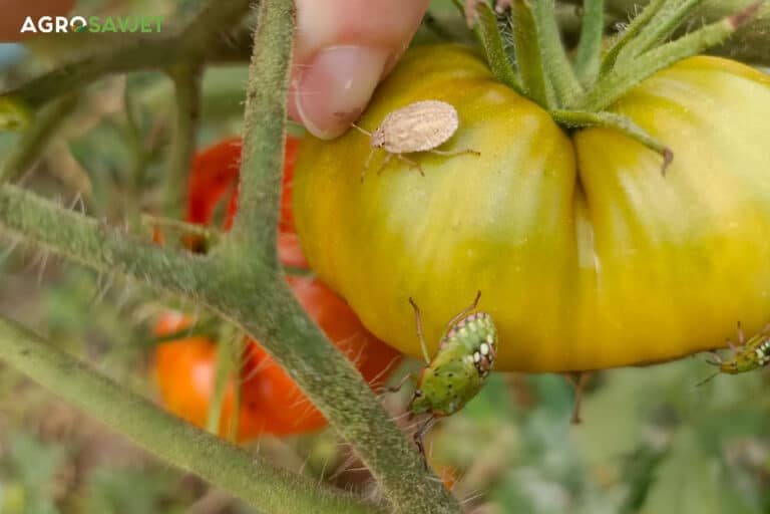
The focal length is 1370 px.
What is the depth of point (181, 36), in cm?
17.5
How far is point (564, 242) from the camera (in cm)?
14.0
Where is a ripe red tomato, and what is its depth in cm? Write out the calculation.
Pixel: (258, 366)
Endpoints: (234, 141), (270, 433)
Apparent size = sqrt((270 - 234)**2 + (433 - 141)**2) = 294 px
Physical size ~ 4.1 cm
Depth = focal length * physical size / apparent size = 1370 * 4.1 / 294 = 19.1 cm
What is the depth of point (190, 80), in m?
0.186
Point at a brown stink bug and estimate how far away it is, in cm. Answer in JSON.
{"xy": [414, 133], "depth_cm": 13.9}
